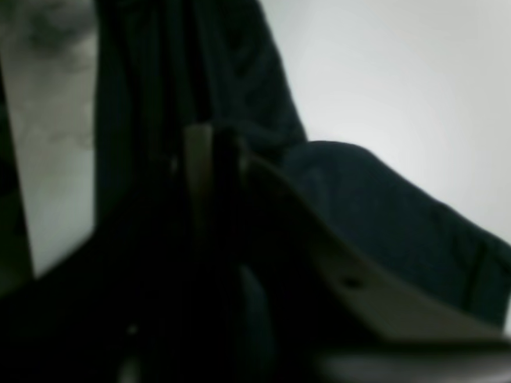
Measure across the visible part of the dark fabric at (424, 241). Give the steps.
True size ~ 14.7 cm
Edges: (289, 151), (509, 298)
Size in pixels = sqrt((509 - 289)**2 + (298 - 151)**2) = 265 px
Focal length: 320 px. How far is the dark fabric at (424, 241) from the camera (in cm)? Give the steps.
Distance = focal length * true size / size in pixels = 320 * 14.7 / 265 = 17.8 cm
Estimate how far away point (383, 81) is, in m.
0.22
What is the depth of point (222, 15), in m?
0.23
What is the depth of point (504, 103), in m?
0.22
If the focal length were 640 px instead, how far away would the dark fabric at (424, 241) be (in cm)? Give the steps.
Distance = focal length * true size / size in pixels = 640 * 14.7 / 265 = 35.5 cm
